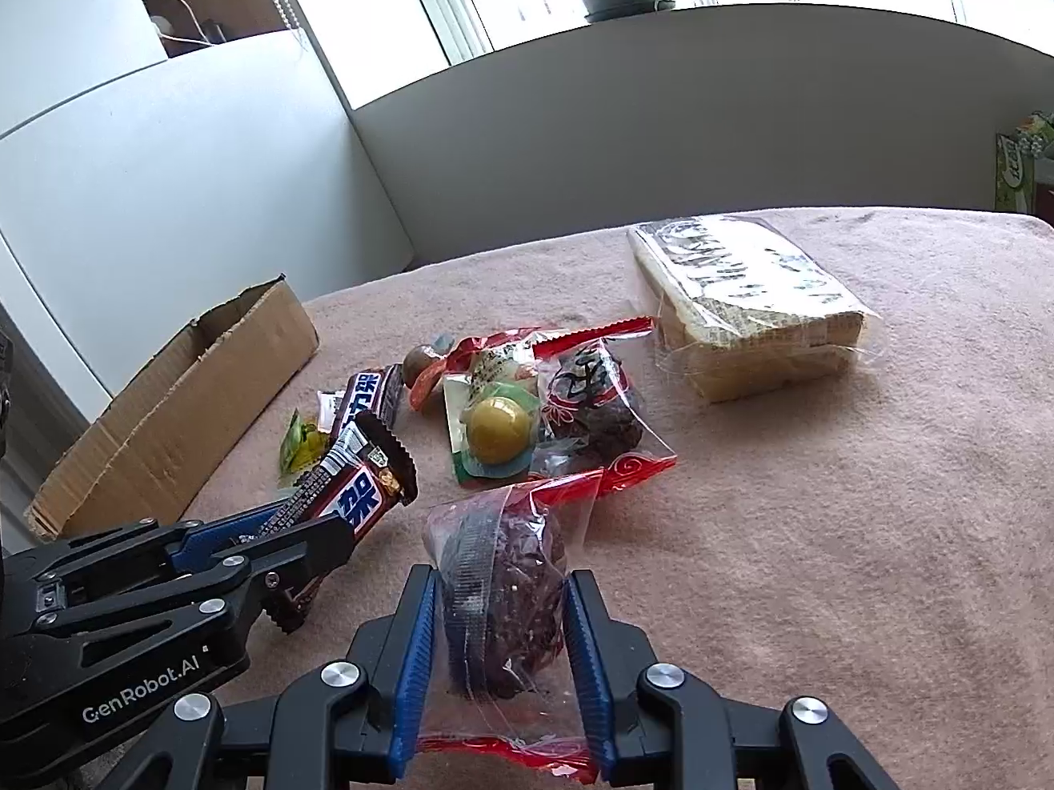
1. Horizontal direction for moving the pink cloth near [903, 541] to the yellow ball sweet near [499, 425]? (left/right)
left
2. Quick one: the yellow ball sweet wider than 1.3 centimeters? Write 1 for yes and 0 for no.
1
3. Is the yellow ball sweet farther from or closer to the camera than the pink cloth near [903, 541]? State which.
farther
